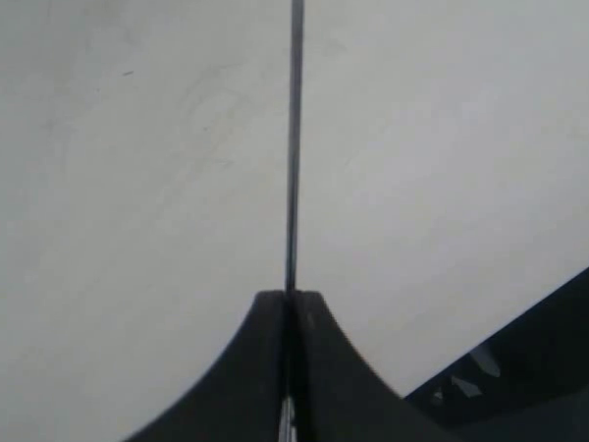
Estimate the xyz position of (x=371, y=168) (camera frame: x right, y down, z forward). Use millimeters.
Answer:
(41, -28, 255)

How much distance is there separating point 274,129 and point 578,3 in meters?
0.16

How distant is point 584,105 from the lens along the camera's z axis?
0.813ft

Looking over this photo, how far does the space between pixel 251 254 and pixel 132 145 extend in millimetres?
86

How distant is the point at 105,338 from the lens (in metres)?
0.29

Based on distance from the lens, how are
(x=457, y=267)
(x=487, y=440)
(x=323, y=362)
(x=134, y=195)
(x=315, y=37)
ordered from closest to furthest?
(x=323, y=362)
(x=315, y=37)
(x=134, y=195)
(x=457, y=267)
(x=487, y=440)

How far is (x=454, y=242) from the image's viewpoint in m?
0.27

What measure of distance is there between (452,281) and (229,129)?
6.03 inches

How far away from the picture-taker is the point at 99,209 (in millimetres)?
256

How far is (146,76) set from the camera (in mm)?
232

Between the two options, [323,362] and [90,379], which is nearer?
[323,362]

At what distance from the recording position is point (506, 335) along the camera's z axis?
0.995ft

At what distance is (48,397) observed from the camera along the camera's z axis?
30.0 centimetres

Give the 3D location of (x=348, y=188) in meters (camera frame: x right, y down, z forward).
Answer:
(0.029, -0.018, 0.259)

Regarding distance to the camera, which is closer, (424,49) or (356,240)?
(424,49)

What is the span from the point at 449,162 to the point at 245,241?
11.7 cm

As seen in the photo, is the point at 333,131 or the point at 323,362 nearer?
the point at 323,362

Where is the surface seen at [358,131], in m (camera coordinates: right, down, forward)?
(0.033, -0.046, 0.247)

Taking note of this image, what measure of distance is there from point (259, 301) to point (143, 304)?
0.620 feet

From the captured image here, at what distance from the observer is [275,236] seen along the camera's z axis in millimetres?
267

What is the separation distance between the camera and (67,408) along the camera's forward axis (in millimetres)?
303

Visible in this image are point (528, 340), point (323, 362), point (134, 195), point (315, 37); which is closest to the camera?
point (323, 362)

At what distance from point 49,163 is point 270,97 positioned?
11.8 cm
